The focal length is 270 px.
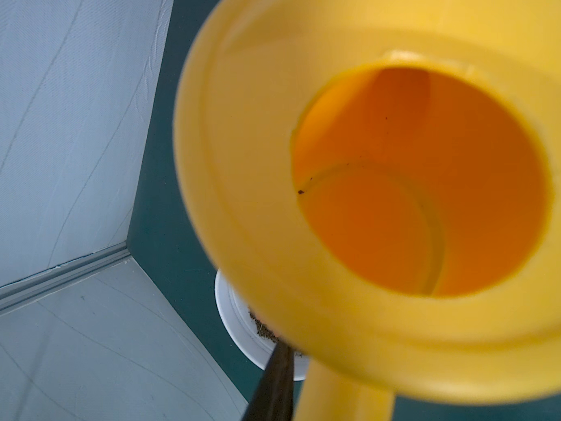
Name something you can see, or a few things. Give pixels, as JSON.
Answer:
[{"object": "can", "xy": [416, 178]}]

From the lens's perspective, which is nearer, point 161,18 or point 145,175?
point 161,18

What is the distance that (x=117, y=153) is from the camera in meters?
0.510

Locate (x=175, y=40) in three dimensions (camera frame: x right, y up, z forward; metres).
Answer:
(-0.142, 0.222, 0.401)

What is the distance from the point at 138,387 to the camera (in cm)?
55.8

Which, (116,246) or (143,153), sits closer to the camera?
(143,153)

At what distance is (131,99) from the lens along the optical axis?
456mm

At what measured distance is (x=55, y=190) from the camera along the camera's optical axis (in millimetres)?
492

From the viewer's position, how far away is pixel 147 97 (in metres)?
0.466

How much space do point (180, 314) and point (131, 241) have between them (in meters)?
0.190

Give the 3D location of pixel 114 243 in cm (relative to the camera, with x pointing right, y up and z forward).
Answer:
(-36.4, -6.8, 67.0)

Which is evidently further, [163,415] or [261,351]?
[163,415]

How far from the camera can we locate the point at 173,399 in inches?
22.05

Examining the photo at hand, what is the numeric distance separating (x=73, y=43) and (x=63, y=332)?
48.6 cm

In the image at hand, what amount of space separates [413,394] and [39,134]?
0.523m

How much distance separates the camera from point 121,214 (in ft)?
2.032

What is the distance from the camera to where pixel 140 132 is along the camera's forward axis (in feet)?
1.664

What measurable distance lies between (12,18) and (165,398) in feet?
1.884
